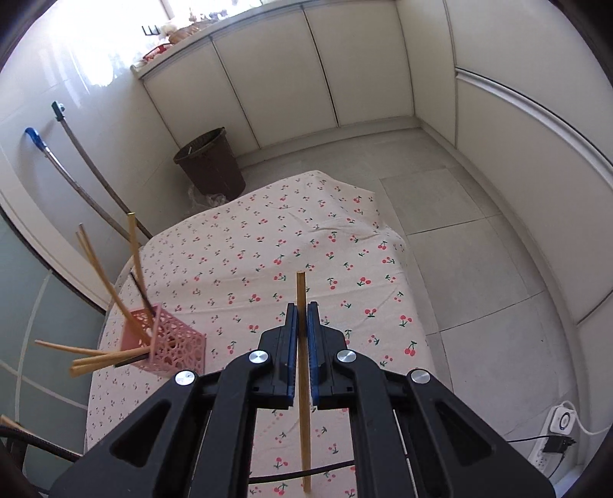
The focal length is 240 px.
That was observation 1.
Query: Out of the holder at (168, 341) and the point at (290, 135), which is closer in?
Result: the holder at (168, 341)
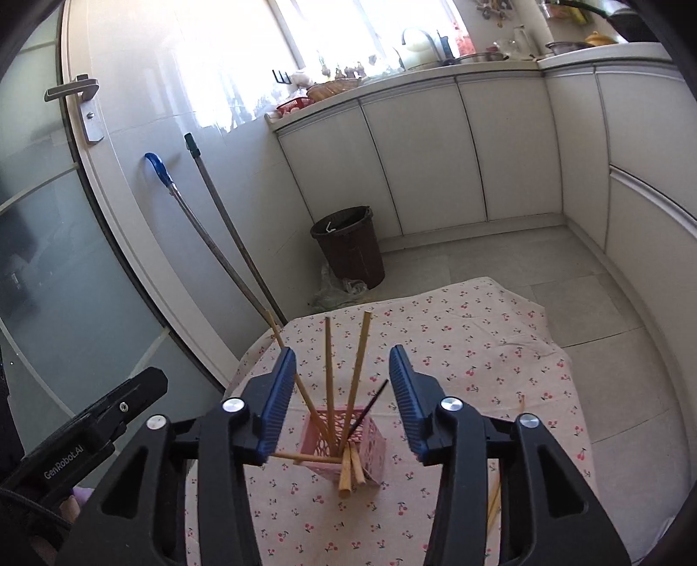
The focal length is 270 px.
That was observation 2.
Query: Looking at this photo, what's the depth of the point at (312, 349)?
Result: 20.7 inches
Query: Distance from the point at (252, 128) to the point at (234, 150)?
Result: 7.5 inches
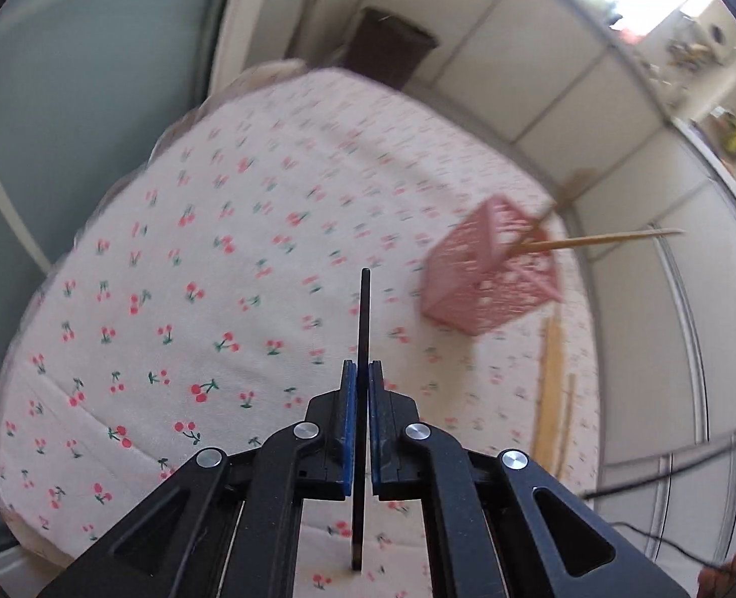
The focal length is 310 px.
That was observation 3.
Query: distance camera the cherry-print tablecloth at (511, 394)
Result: 10.9 inches
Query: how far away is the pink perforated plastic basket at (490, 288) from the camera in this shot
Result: 8.4 inches
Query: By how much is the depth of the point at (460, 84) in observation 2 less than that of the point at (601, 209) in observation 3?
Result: 8.8 inches
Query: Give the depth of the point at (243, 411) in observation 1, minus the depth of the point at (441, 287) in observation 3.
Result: -7.5 inches
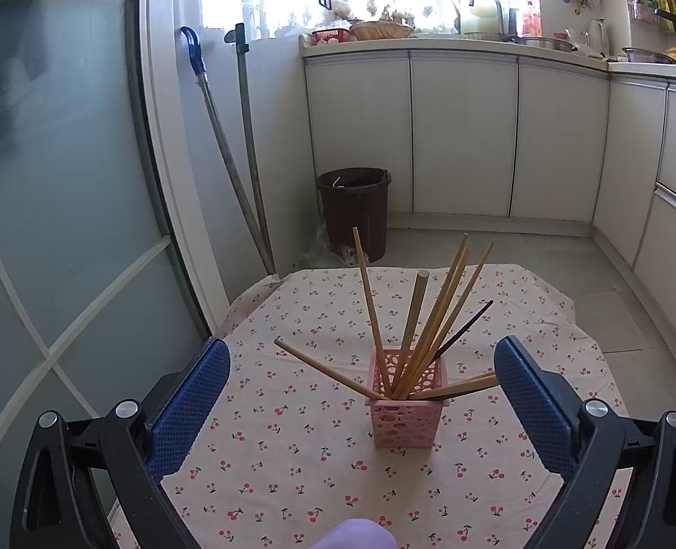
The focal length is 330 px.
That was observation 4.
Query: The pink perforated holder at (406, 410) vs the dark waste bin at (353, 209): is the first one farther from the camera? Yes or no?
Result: no
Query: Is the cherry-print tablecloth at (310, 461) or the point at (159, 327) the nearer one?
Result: the cherry-print tablecloth at (310, 461)
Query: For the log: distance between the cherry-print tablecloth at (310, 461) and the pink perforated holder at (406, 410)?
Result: 5.4 inches
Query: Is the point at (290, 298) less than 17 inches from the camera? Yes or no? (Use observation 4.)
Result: no
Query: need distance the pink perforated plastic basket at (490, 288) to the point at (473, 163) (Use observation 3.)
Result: 11.6 inches
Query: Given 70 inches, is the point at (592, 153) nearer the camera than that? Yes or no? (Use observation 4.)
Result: yes
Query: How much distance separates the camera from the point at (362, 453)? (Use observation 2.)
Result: 9.0 inches
